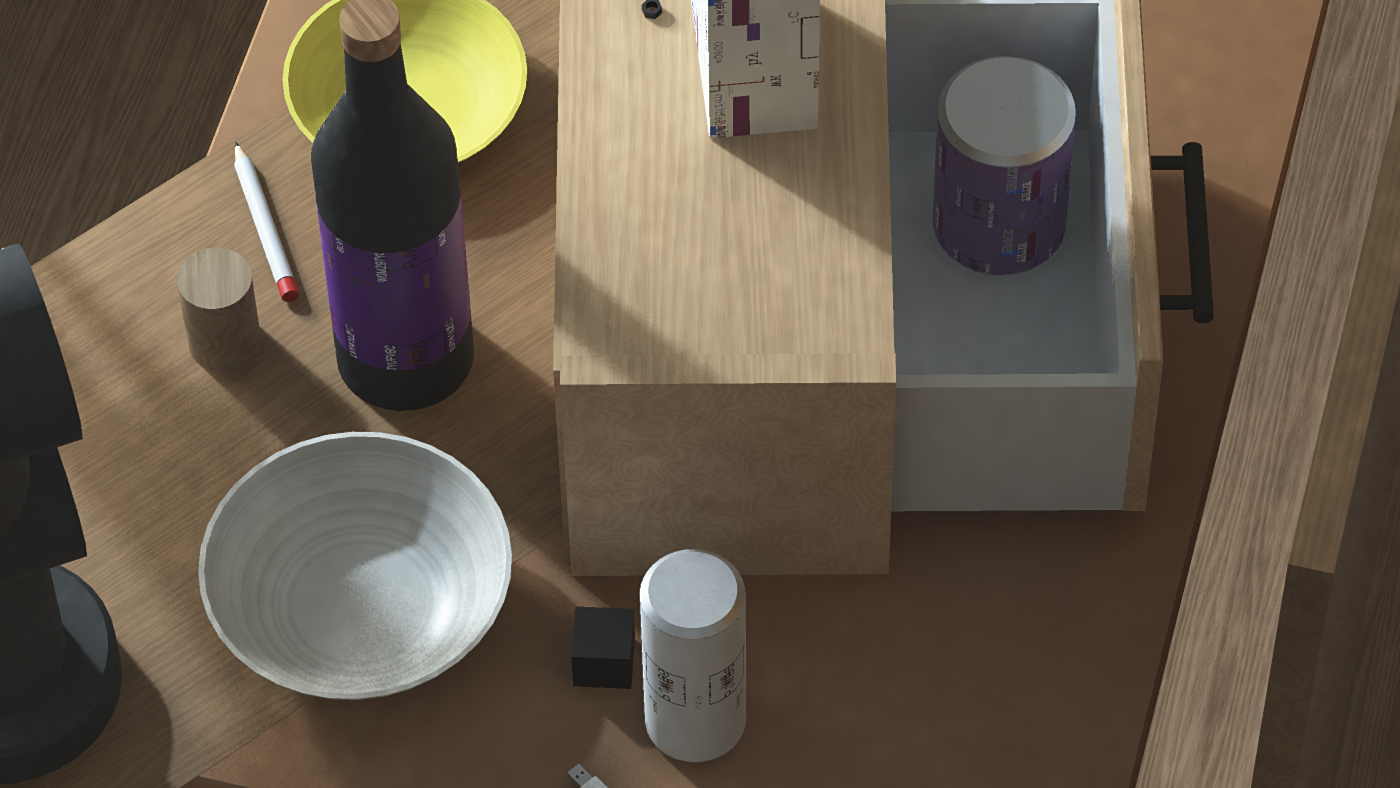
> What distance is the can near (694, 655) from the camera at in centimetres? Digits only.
252
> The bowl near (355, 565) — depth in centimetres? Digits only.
268
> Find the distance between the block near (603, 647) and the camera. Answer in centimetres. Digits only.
262
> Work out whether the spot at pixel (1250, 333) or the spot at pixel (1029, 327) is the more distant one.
spot at pixel (1250, 333)
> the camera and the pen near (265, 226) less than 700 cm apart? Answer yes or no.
Yes
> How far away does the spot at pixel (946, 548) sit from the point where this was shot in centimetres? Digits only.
269
